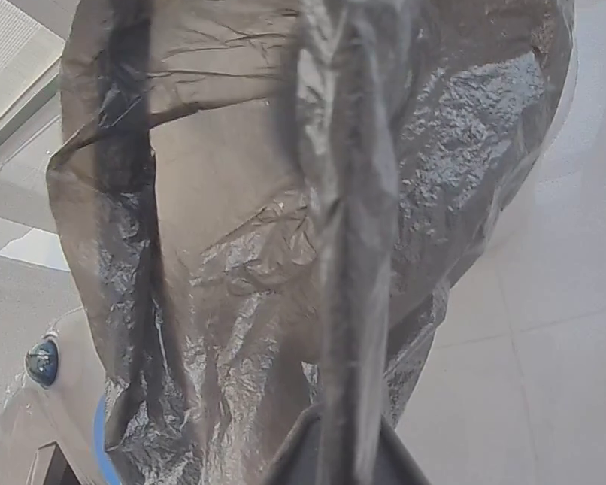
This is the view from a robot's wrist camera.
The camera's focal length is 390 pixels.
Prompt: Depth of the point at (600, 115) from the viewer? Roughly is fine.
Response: 36 centimeters.

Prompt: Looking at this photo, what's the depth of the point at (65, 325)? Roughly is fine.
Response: I'd estimate 35 centimeters.

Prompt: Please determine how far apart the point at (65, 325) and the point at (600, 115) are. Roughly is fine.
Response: roughly 63 centimeters

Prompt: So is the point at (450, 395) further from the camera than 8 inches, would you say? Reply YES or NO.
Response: YES

